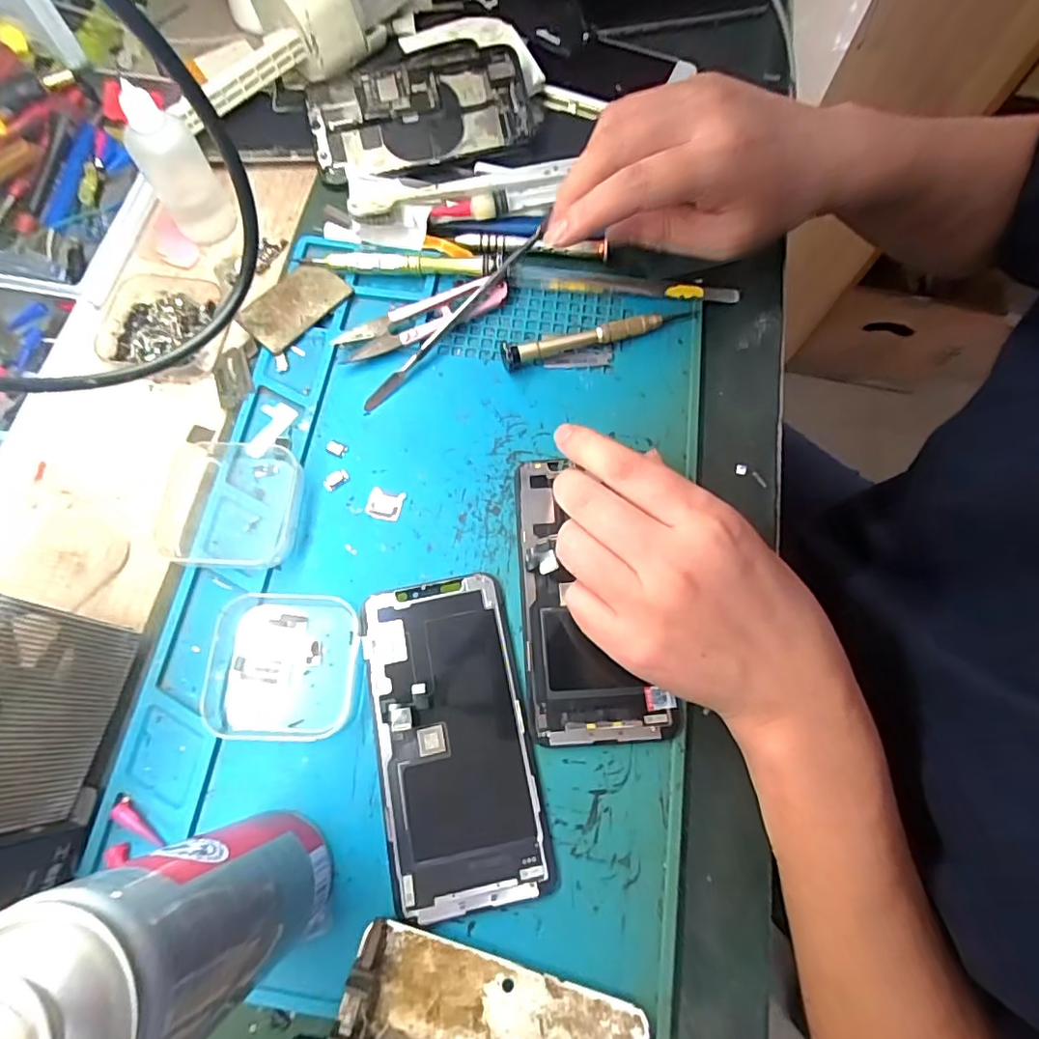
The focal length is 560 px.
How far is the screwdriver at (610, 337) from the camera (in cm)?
31.8
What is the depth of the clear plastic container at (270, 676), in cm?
25.9
